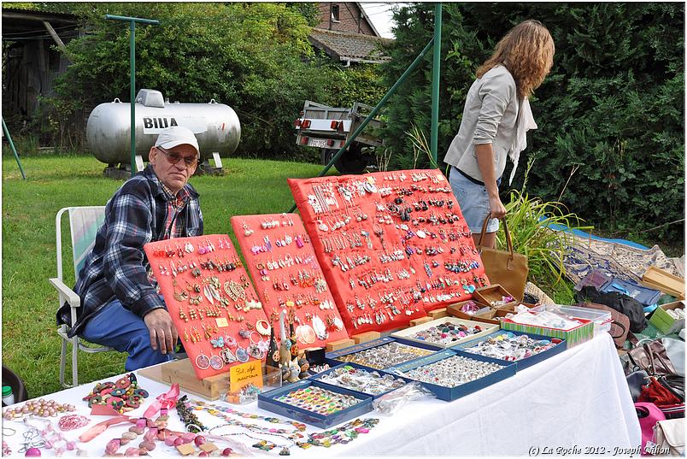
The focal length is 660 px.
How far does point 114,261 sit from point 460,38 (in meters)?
5.52

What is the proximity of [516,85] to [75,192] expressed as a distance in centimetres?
721

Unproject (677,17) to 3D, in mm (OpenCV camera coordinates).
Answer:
(3440, -2185, 6816)

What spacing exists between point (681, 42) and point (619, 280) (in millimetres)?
3352

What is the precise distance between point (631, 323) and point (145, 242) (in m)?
2.83

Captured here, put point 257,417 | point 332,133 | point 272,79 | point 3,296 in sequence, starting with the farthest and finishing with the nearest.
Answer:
point 272,79 → point 332,133 → point 3,296 → point 257,417

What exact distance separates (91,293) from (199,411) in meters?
1.11

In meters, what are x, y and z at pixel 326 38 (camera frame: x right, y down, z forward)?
(-0.56, -6.42, 22.28)

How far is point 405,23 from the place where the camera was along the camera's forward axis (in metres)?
7.45

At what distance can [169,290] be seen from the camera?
190 cm

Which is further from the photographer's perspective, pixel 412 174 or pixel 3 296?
pixel 3 296

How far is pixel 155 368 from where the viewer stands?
1979 mm

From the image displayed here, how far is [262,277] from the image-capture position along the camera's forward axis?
212 centimetres

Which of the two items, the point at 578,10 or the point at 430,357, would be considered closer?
the point at 430,357

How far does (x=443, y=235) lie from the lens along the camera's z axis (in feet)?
9.30

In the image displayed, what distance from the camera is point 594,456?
7.54 feet

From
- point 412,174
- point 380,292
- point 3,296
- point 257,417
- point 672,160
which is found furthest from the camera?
point 672,160

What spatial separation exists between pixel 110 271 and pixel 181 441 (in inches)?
37.9

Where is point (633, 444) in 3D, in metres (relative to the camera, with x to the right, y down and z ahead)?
(1.11, 0.83, 2.54)

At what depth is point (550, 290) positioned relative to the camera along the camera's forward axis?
5.26m

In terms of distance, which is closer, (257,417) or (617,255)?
(257,417)

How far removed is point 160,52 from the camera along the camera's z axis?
1405 centimetres

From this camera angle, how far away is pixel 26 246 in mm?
6418
